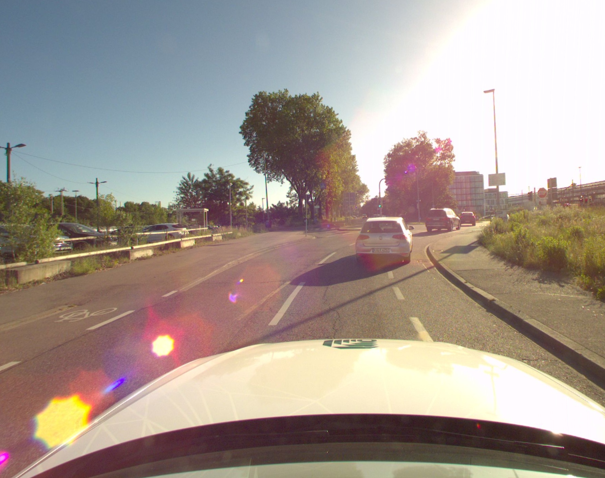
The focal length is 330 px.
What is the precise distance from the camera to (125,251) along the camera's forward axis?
1365cm

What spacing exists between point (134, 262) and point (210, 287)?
6073mm

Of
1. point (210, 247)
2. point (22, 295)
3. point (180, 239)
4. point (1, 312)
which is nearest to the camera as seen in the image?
point (1, 312)

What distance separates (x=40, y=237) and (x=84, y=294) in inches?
221

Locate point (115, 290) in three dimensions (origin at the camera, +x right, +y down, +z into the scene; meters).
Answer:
(-4.36, 1.16, 8.59)

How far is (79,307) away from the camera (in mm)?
7255

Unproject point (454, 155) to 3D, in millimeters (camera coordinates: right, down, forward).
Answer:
(34715, -18574, 70127)

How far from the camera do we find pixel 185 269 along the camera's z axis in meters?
10.7

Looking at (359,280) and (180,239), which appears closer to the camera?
(359,280)

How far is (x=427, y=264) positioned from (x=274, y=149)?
4512 cm

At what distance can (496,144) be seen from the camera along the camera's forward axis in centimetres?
1825

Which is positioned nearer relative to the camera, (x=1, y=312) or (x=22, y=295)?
(x=1, y=312)

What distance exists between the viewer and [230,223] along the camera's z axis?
30148 millimetres

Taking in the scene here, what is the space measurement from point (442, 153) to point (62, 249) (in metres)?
74.1

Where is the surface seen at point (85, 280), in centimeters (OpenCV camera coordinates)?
(-565, 104, 967)

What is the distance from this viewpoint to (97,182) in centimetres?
4962

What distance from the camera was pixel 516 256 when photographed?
27.9ft

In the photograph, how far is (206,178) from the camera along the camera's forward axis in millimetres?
36020

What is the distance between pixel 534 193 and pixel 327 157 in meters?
32.7

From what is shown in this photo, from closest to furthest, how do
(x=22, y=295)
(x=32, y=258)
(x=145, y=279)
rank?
(x=22, y=295) → (x=145, y=279) → (x=32, y=258)

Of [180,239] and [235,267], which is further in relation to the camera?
[180,239]

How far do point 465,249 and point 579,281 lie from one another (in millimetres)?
6008

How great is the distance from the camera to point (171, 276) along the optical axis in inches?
385
